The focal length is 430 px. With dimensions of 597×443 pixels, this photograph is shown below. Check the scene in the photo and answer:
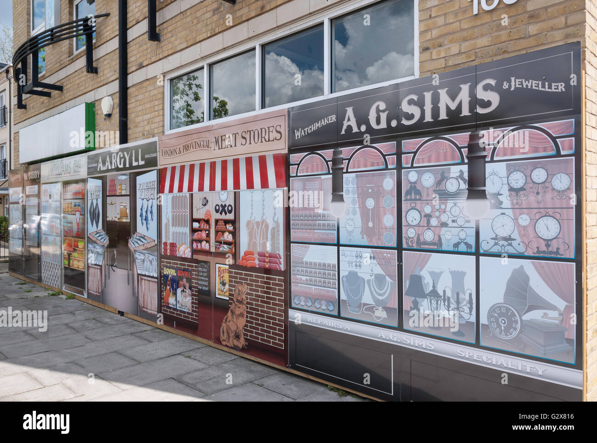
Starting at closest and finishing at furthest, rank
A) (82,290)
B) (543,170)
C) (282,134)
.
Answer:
(543,170) → (282,134) → (82,290)

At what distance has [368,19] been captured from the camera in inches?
201

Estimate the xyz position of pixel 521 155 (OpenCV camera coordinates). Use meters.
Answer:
(1.94, -0.57, 3.77)

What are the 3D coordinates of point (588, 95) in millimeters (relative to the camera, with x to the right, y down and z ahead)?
(2420, -1048, 3613)

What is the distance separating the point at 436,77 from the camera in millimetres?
4312

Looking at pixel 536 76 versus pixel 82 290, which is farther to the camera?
pixel 82 290

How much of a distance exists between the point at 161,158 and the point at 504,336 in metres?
6.29

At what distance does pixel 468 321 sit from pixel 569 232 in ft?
3.91

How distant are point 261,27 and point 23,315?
7515mm

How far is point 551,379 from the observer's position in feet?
11.8

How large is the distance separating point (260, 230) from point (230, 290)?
1148 mm

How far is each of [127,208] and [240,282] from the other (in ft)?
12.6

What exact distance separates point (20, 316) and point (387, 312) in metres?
7.88

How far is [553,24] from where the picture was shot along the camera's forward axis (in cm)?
367

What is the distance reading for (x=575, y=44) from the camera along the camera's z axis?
3.48 m

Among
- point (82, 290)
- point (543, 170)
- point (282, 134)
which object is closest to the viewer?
point (543, 170)

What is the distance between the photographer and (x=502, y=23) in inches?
156

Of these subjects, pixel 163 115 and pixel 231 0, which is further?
pixel 163 115

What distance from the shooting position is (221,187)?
6758mm

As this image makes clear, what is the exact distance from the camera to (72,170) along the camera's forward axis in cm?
1090

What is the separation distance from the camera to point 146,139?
837 cm

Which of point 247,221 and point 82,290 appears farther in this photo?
point 82,290

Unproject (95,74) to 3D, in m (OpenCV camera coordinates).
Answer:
(-4.70, -3.39, 10.05)
